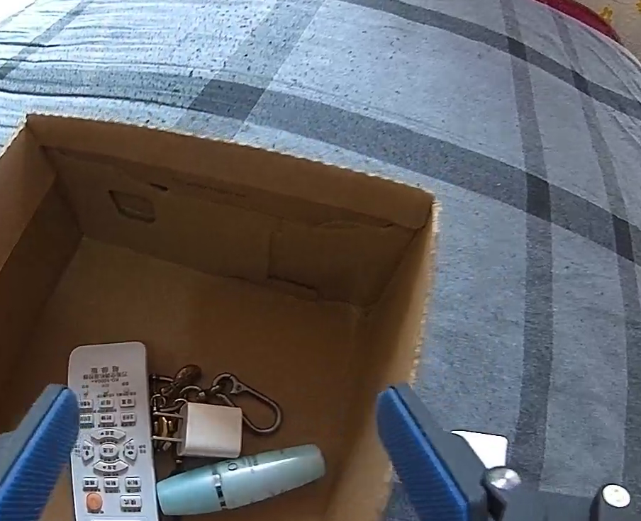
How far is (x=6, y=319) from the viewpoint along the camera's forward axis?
0.200m

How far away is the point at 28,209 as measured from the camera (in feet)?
0.649

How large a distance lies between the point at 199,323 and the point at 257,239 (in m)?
0.068

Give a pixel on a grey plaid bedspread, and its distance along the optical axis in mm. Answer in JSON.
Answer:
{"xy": [381, 48], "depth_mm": 476}

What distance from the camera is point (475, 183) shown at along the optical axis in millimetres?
374

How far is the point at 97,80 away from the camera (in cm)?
39.1

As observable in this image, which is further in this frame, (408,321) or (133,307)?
(133,307)

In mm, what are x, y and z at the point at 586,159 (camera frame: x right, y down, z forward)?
(317, -115, 434)

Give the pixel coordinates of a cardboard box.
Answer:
(402, 346)

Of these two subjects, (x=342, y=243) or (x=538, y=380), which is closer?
(x=342, y=243)

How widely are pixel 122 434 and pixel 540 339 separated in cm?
29.0

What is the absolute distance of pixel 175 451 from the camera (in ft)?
0.706

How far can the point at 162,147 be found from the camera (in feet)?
0.640

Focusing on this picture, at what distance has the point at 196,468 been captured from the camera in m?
0.201

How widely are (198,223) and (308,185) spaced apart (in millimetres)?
78

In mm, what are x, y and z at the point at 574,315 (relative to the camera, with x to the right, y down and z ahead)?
(213, 42, 315)

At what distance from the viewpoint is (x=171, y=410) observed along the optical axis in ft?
0.733

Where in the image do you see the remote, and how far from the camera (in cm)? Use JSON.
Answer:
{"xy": [115, 453], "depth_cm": 19.3}

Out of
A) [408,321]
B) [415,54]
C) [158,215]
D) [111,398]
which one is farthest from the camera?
[415,54]

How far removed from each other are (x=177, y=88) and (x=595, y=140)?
1.636 ft
